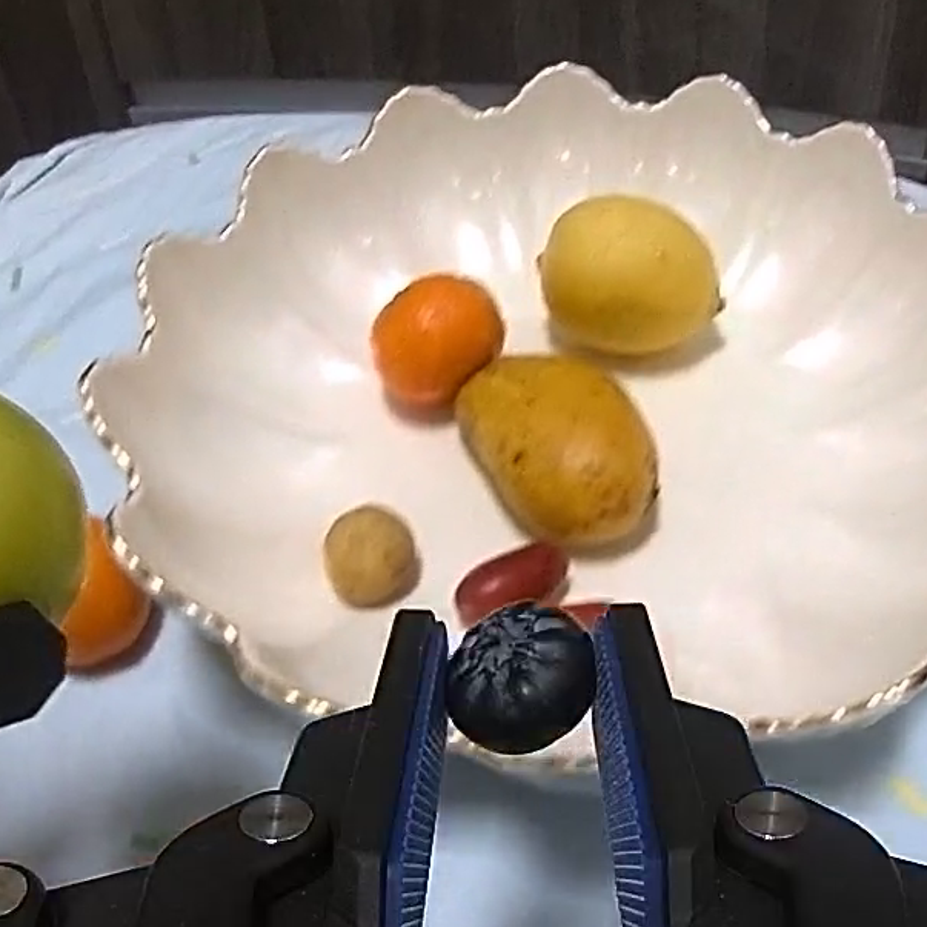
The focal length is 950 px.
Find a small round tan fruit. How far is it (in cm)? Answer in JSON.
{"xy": [369, 552], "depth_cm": 26.0}
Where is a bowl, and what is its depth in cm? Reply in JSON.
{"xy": [849, 483], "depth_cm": 29.1}
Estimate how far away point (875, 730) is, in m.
0.24
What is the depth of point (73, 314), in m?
0.38
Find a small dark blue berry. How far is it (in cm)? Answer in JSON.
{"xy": [523, 671], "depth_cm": 11.4}
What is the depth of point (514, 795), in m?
0.23
